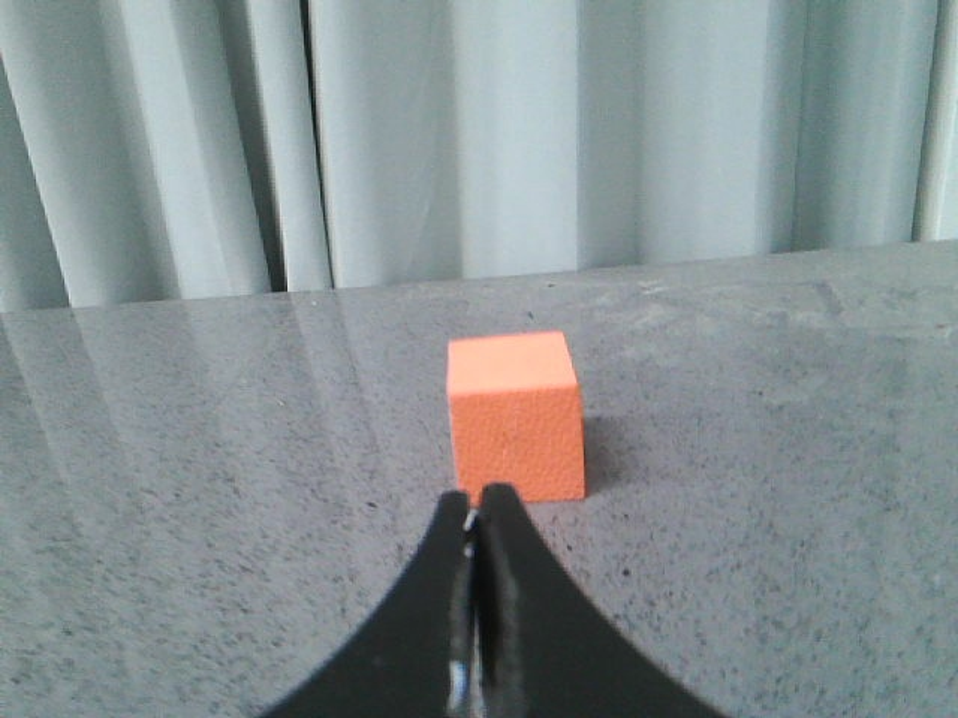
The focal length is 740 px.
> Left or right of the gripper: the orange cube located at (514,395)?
It's right for the orange cube located at (514,395).
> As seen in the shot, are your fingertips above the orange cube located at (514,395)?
No.
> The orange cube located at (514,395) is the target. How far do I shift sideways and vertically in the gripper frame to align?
Shift 1.3 cm to the right and 6.4 cm down.
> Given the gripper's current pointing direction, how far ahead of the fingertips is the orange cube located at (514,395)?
Roughly 19.5 cm ahead of the tips.
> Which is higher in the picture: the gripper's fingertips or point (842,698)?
The gripper's fingertips are higher in the picture.
